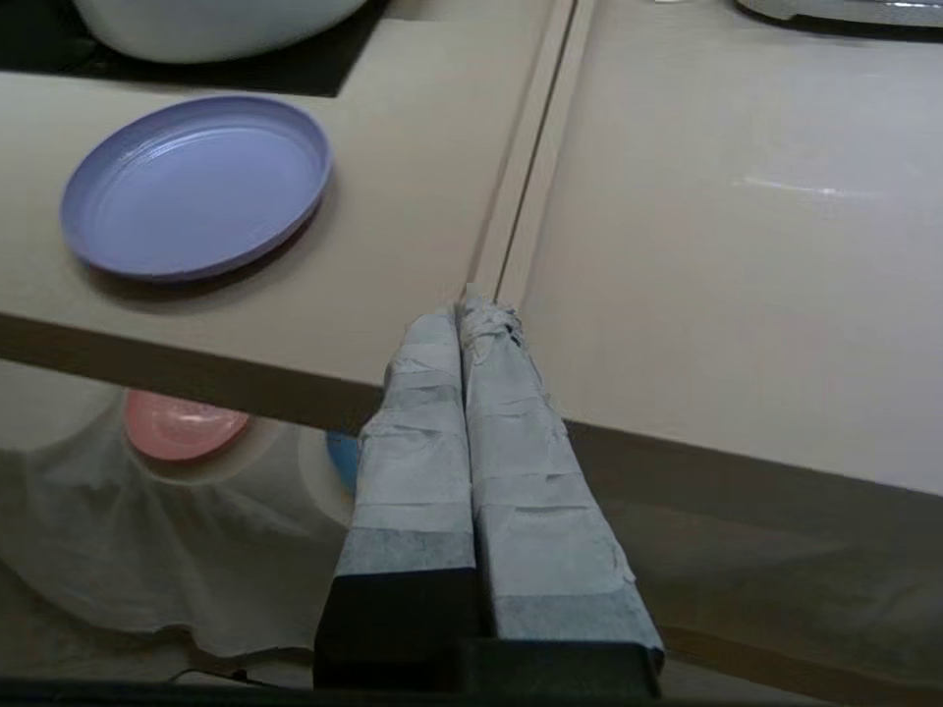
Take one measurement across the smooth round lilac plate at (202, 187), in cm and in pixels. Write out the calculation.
Actual size ≈ 19.3 cm
Edges: (62, 225), (330, 154)
Size in pixels = √((330 - 62)² + (225 - 154)²) = 277 px
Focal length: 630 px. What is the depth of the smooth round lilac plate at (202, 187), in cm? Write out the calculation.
Depth = focal length × actual size / size in pixels = 630 × 19.3 / 277 = 43.9 cm
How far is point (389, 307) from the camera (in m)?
0.385
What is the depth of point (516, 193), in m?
0.404
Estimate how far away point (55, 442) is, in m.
0.855
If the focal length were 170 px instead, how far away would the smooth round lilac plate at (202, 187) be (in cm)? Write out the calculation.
Depth = focal length × actual size / size in pixels = 170 × 19.3 / 277 = 11.8 cm
